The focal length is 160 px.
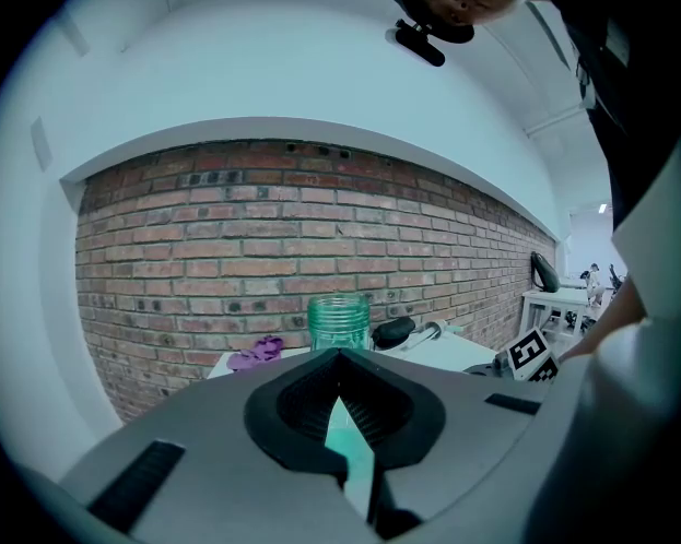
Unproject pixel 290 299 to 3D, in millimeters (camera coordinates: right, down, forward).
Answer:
(-154, 86, 491)

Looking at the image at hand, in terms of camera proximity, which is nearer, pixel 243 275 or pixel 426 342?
pixel 243 275

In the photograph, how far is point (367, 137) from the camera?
0.43m

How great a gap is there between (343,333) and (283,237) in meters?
0.41

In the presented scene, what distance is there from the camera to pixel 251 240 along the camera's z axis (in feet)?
1.49

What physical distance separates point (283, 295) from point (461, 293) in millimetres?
817

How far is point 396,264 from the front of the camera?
0.60m

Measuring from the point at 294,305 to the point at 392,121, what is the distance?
68.2 cm

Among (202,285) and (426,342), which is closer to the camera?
(202,285)

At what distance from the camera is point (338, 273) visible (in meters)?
0.54

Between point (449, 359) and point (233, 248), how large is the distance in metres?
0.71

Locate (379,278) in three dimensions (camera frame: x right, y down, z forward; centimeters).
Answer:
(14.0, 2.2, 58.0)

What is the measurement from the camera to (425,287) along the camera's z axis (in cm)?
64.7

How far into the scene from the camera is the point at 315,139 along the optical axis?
1.433 ft

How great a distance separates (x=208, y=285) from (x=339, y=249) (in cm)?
42.7

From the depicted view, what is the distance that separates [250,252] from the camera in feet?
1.49

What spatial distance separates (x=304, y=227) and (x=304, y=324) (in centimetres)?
30.7

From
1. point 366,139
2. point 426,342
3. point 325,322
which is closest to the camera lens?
point 325,322

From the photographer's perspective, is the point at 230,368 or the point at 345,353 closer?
the point at 345,353

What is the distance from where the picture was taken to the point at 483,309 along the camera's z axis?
804 mm

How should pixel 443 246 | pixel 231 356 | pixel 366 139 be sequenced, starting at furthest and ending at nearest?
pixel 443 246, pixel 366 139, pixel 231 356

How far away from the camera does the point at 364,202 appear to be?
1.818 ft

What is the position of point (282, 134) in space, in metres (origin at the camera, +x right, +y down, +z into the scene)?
(-0.173, -0.416, 0.399)
